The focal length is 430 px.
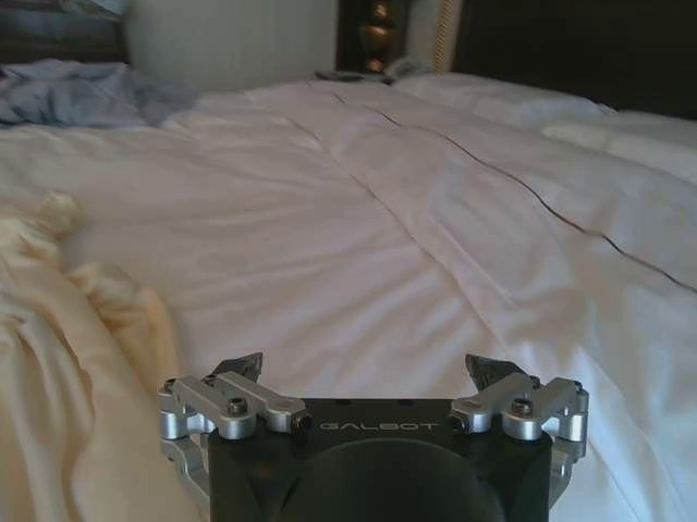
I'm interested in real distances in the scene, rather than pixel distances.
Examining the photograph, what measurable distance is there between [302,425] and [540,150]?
75.0 centimetres

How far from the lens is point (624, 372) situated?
0.339m

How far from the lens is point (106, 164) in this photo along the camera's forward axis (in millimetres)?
756

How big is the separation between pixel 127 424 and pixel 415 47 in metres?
2.624

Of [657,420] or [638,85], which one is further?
[638,85]

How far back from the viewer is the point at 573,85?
1507 millimetres

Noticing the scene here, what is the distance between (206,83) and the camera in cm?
328.3

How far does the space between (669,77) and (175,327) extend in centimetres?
149.8

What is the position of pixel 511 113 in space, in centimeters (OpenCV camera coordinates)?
(51.1, -45.8, 129.7)

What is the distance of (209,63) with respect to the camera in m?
3.267

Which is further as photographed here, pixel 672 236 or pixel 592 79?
pixel 592 79

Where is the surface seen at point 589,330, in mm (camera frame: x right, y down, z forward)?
(218, 60, 376)

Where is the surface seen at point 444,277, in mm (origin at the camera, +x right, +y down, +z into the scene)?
(114, 17, 484)

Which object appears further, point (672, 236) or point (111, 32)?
point (111, 32)

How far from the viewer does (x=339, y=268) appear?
0.495m

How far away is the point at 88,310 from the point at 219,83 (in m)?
3.425

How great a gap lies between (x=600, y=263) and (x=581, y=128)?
28.27 inches

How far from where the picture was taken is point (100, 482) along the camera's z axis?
24.7 cm

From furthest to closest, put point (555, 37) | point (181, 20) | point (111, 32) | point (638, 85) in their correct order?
point (181, 20) > point (111, 32) > point (555, 37) > point (638, 85)

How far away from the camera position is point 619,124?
1033 mm

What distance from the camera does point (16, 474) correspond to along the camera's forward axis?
0.826 ft

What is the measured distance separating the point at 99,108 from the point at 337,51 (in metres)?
2.846

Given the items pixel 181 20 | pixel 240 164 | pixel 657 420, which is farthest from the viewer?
pixel 181 20
